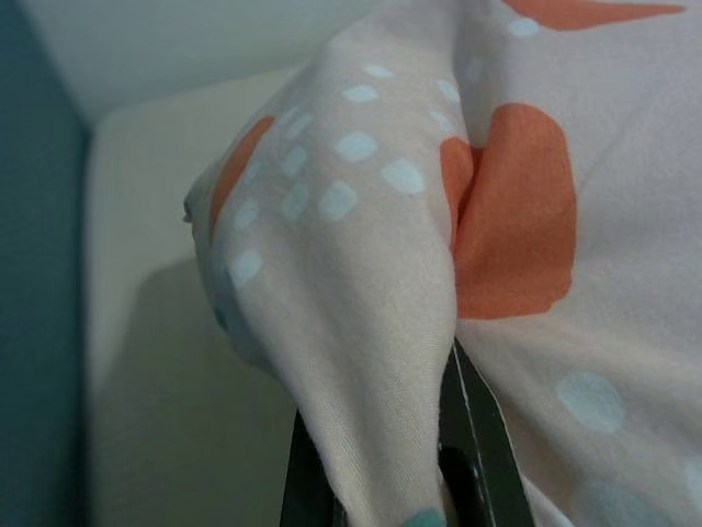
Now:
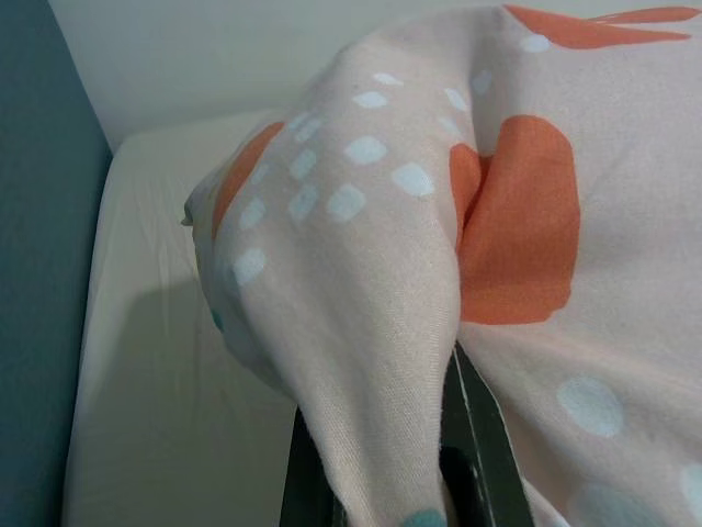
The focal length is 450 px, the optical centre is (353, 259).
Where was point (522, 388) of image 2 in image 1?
moved
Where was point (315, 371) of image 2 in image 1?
moved
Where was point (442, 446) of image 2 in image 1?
on the gripper
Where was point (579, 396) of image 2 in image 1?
moved
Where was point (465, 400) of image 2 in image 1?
on the gripper
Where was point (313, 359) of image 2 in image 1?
moved
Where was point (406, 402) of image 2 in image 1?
moved
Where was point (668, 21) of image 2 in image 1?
out of view
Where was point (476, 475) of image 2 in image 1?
on the gripper
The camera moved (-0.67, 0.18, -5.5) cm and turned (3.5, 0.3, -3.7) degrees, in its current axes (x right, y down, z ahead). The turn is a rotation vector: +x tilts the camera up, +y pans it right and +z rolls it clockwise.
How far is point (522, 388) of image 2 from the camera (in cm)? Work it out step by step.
Same point in image 1: it moved, so can't triangulate
Depth ~ 8.3 cm
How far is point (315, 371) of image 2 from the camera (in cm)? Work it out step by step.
Same point in image 1: it moved, so can't triangulate
Depth ~ 6.7 cm
